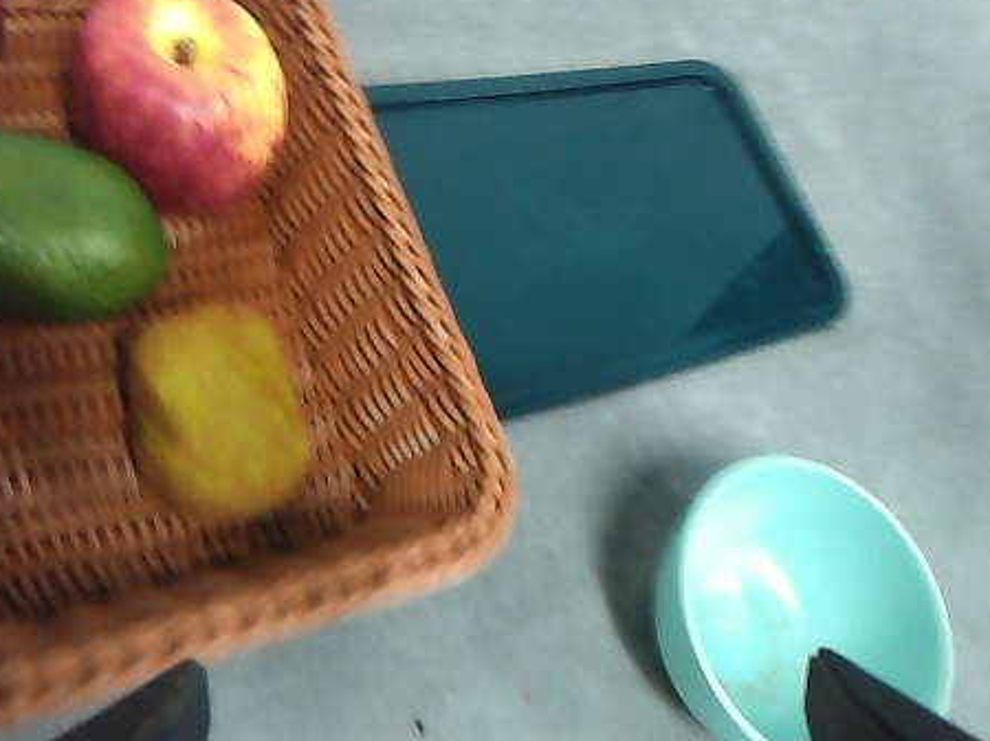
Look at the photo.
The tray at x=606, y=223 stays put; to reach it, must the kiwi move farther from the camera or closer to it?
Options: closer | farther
farther
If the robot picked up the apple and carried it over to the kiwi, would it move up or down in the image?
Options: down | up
down
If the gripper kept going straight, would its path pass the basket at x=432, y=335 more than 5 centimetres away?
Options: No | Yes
No
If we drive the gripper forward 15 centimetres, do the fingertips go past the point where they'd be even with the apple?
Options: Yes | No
No
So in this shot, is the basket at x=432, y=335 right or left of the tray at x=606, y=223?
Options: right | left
left
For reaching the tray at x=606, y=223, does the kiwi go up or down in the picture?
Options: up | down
up
